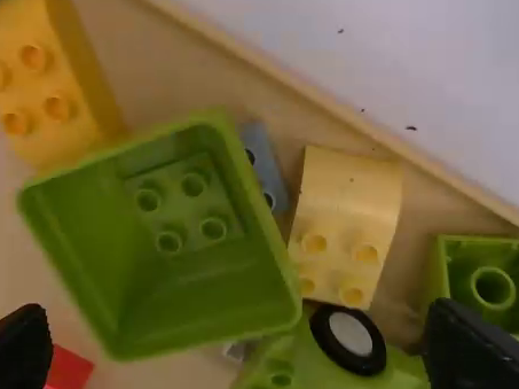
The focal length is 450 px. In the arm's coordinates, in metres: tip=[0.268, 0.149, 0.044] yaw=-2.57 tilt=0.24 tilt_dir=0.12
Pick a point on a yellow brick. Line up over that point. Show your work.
Yellow brick: at (28, 51)
Spot straight below the gripper: (275, 206)
Offset right in the image ≈ -0.075 m
Offset up in the image ≈ 0.051 m
Image right, in the arm's axes = (cos(yaw), sin(yaw)) = (cos(-2.57), sin(-2.57)) = (-0.841, -0.541)
Image up, in the arm's axes = (-sin(yaw), cos(yaw)) = (0.541, -0.841)
Move = offset right * image right + offset up * image up = -0.075 * (-0.841, -0.541) + 0.051 * (0.541, -0.841) = (0.091, -0.002) m
Target = tip + move = (0.268, 0.149) + (0.091, -0.002) = (0.359, 0.147) m
Distance to move = sqrt(0.091^2 + (-0.002)^2) = 0.091 m
Already lined up (within 0.02 m)? 0.091 >= 0.02, so no
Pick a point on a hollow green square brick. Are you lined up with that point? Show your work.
Hollow green square brick: at (492, 274)
Spot straight below the gripper: (275, 206)
Offset right in the image ≈ 0.072 m
Offset up in the image ≈ -0.020 m
Image right, in the arm's axes = (cos(yaw), sin(yaw)) = (cos(-2.57), sin(-2.57)) = (-0.841, -0.541)
Image up, in the arm's axes = (-sin(yaw), cos(yaw)) = (0.541, -0.841)
Move = offset right * image right + offset up * image up = 0.072 * (-0.841, -0.541) + (-0.020) * (0.541, -0.841) = (-0.071, -0.022) m
Target = tip + move = (0.268, 0.149) + (-0.071, -0.022) = (0.197, 0.127) m
Distance to move = sqrt((-0.071)^2 + (-0.022)^2) = 0.074 m
Lined up (within 0.02 m)? 0.074 >= 0.02, so no
